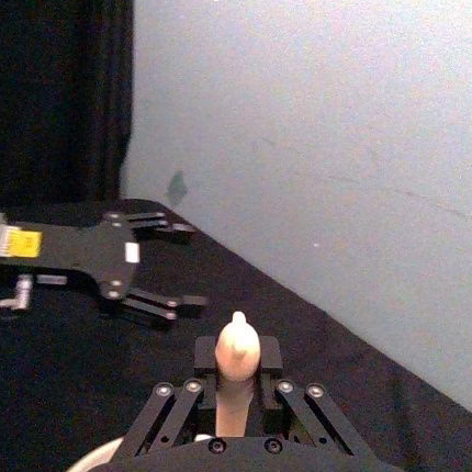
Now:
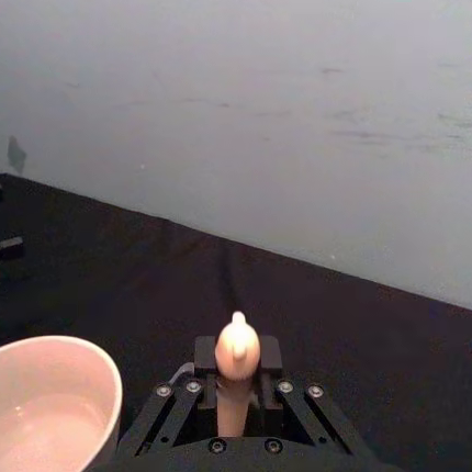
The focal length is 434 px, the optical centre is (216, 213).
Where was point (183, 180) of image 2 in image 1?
[362, 276]
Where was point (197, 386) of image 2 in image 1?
on the gripper
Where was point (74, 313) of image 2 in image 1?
hidden
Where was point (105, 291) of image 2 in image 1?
hidden
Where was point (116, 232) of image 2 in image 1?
[267, 306]
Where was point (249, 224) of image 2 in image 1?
[434, 356]
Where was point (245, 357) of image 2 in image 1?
moved
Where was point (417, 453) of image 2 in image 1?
out of view
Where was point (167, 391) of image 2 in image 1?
on the gripper
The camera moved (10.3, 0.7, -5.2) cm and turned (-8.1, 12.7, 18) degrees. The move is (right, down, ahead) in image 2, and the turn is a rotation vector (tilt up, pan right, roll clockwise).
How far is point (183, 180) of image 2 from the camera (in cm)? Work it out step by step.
In image 1: (362, 276)
Lens distortion: small
With the camera's turn undone = (362, 276) rotated by (8.1, -12.7, -18) degrees = (264, 182)
Shift in x = 264 − 183 = 81 px
Pixels from centre = 264 − 216 = 48 px
Depth = (focal length × move right − pixels from centre × move ahead) / shift = (434 × 10.3 − 48 × (-5.2)) / 81 = (4470.2 − (-249.6)) / 81 = 4719.8 / 81 = 58.3 cm
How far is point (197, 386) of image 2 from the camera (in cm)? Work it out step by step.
In image 1: it moves with the camera, so can't triangulate
Estimated depth ≈ 13.5 cm
